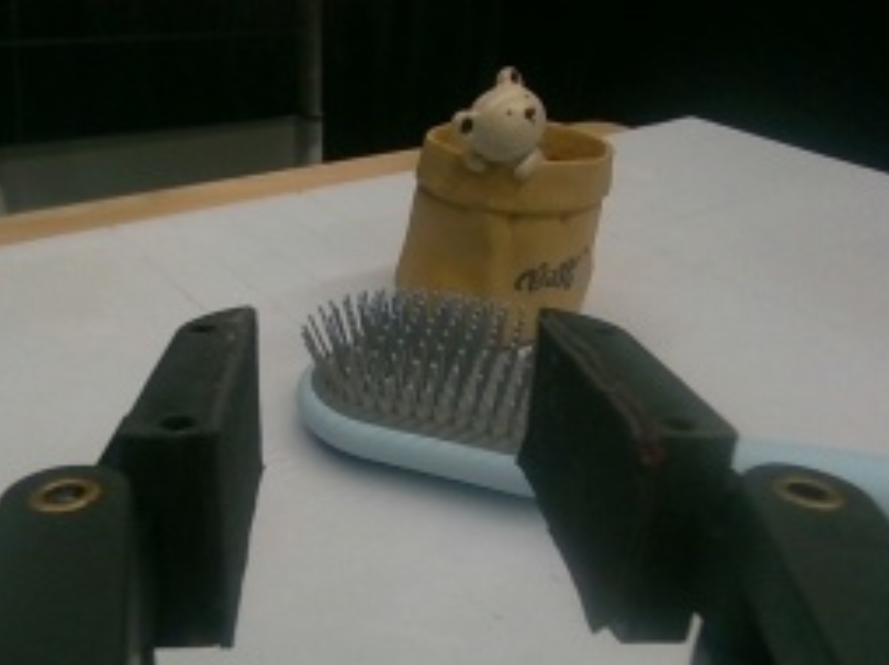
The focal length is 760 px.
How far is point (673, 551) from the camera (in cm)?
8.1
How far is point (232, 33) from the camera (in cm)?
171.1
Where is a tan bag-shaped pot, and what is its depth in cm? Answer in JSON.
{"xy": [498, 243], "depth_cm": 28.8}
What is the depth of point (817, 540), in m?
0.067
